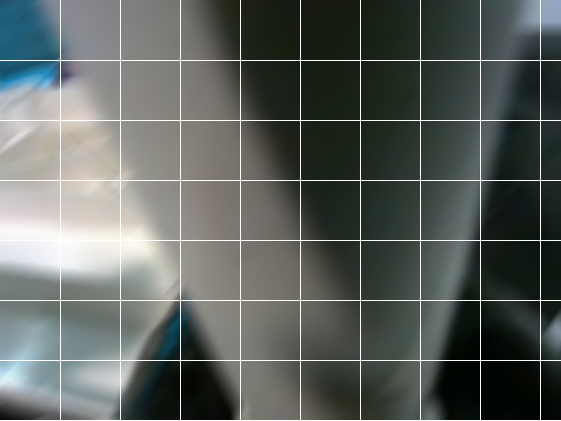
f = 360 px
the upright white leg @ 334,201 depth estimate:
5 centimetres
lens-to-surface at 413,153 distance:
5 centimetres
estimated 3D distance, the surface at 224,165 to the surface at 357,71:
2 centimetres
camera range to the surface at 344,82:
5 centimetres
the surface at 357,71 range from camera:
5 centimetres
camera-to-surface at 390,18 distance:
4 centimetres
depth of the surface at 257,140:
5 centimetres
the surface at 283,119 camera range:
5 centimetres
